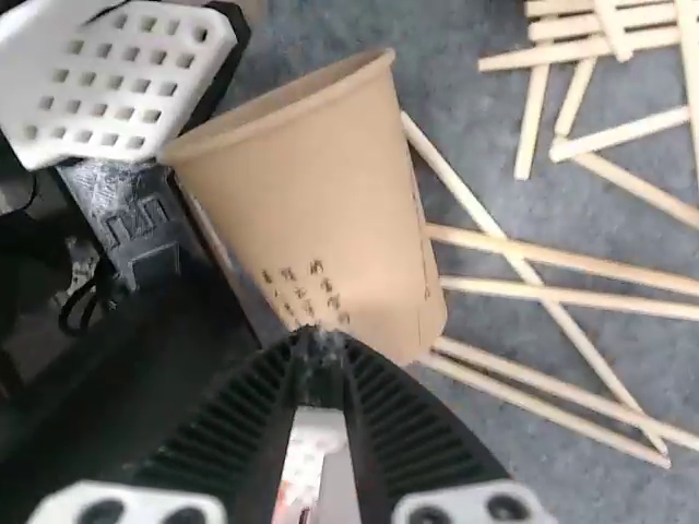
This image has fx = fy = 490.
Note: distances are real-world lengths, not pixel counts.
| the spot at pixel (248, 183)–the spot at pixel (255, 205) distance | 7 mm |
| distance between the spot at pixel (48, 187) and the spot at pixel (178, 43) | 82 mm |
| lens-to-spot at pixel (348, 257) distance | 142 mm |
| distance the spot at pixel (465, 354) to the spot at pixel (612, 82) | 118 mm |
